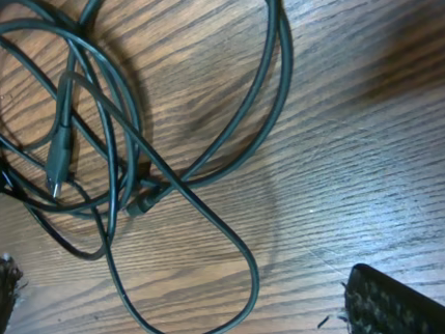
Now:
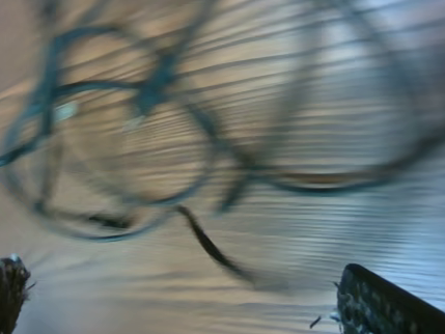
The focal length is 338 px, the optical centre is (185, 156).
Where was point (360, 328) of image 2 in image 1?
on the gripper
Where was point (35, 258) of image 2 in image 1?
out of view
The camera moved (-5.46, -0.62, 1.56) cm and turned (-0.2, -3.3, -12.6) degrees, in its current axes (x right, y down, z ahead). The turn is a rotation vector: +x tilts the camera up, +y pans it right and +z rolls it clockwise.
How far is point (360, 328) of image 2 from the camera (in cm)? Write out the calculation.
Match in image 1: it moves with the camera, so can't triangulate
Depth by eye ≈ 8.4 cm
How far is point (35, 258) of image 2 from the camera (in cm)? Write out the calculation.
Match in image 1: out of view, so can't triangulate
Depth by eye ≈ 35.9 cm
